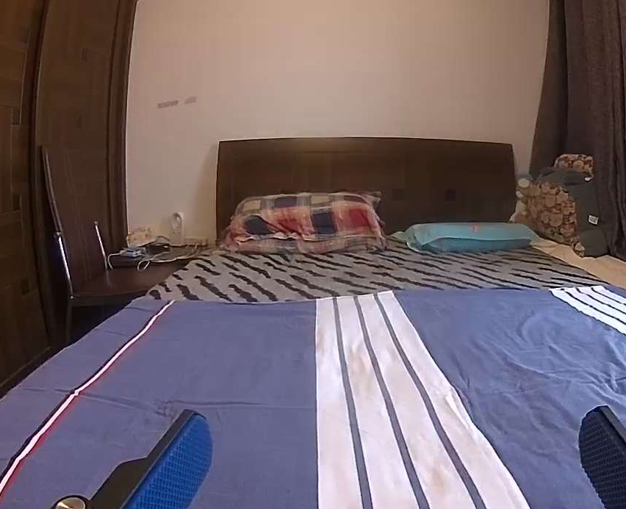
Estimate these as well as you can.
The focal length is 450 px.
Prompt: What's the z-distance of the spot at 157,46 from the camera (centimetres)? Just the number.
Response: 216.5

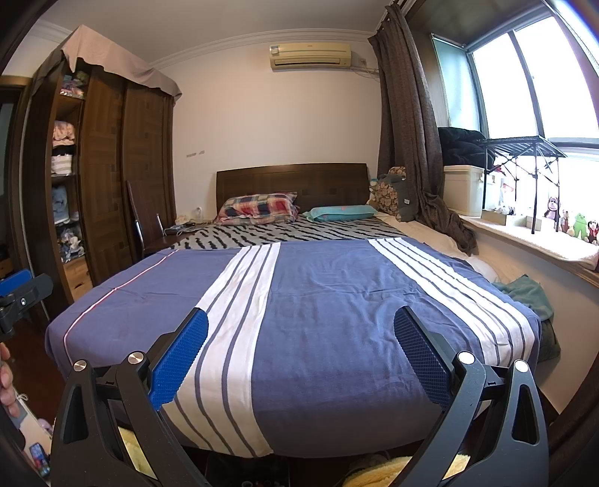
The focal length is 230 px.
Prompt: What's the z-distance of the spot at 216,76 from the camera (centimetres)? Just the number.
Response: 187.9

